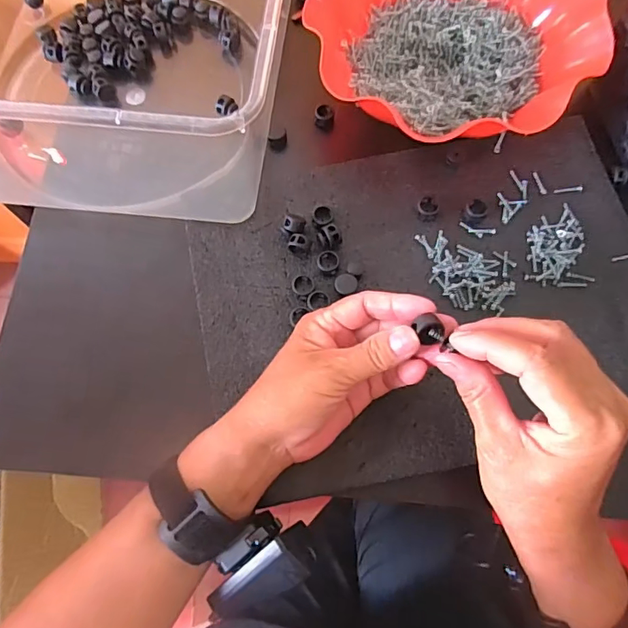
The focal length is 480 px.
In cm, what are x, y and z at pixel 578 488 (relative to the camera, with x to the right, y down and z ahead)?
(12.3, 8.2, 22.7)

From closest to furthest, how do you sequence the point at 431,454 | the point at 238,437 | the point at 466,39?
the point at 238,437 < the point at 431,454 < the point at 466,39

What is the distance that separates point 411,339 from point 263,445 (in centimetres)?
10.6

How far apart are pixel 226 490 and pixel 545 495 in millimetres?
170

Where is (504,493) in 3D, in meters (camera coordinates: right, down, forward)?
(0.097, 0.092, 0.247)

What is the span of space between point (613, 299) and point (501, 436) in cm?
18.2

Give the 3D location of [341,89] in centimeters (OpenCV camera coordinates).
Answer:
(2.1, -17.8, 38.8)

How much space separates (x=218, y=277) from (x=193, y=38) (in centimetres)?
27.6

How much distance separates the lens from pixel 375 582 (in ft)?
1.466

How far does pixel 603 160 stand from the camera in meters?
0.397

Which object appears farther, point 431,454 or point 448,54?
point 448,54

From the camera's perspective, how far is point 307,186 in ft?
1.293

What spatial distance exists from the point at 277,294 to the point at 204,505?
16.0cm

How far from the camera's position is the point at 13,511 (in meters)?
0.465

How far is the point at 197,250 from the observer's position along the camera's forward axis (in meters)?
0.373

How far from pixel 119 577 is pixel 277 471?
0.104m

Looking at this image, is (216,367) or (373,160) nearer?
(216,367)

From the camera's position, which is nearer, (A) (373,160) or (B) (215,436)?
(B) (215,436)

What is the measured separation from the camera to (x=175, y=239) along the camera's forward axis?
0.374 meters

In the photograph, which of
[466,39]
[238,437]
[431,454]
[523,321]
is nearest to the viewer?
[523,321]

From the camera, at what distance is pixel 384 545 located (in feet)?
1.436

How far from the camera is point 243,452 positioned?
0.275m

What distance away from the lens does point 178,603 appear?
10.96 inches
